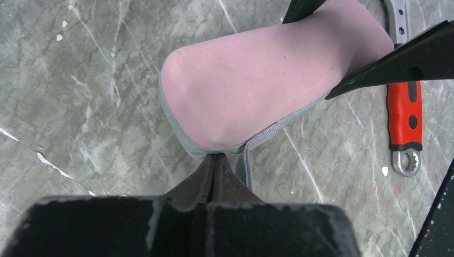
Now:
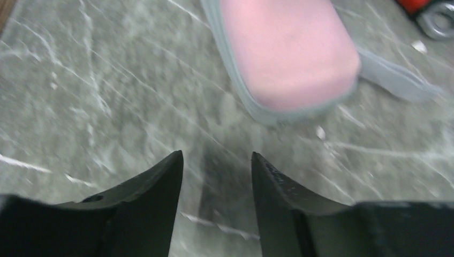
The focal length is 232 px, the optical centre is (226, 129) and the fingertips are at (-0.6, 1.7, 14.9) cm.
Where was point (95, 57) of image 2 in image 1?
[125, 32]
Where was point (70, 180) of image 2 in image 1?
[41, 160]
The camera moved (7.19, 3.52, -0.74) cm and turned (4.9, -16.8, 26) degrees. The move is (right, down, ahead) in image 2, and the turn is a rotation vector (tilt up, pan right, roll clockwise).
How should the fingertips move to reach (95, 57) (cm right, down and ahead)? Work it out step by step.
Match in image 1: (125, 32)
Lens distortion: small
With the camera's turn undone = (125, 32) rotated by (-4.9, 16.8, -26) degrees = (174, 95)
Shift in x = 174 - 95 = 79 px
Pixels from centre = 174 - 226 = -52 px
Depth = (focal length × move right - pixels from centre × move ahead) / shift = (232 × 7.19 - (-52) × (-0.74)) / 79 = (1668.08 - 38.48) / 79 = 1629.6 / 79 = 20.6 cm
Right of the camera ≈ -11.8 cm
Down from the camera ≈ -6.6 cm
From the fingertips = (right, down, depth) - fingertips = (-11.8, -6.6, 20.6) - (-0.6, 1.7, 14.9) = (-11.2, -8.3, 5.7) cm
Is that point where the fingertips would close? no
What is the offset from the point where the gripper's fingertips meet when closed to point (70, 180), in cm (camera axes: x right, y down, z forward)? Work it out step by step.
Match in image 1: (41, 160)
Lens distortion: small
With the camera's turn undone = (41, 160) rotated by (-4.9, 16.8, -26) degrees = (159, 229)
Shift in x = 159 - 70 = 89 px
Pixels from centre = 159 - 226 = -67 px
Depth = (focal length × move right - pixels from centre × move ahead) / shift = (232 × 7.19 - (-67) × (-0.74)) / 89 = (1668.08 - 49.58) / 89 = 1618.5 / 89 = 18.2 cm
Right of the camera ≈ -12.4 cm
Down from the camera ≈ 4.0 cm
From the fingertips = (right, down, depth) - fingertips = (-12.4, 4.0, 18.2) - (-0.6, 1.7, 14.9) = (-11.8, 2.3, 3.3) cm
Is that point where the fingertips would close? no
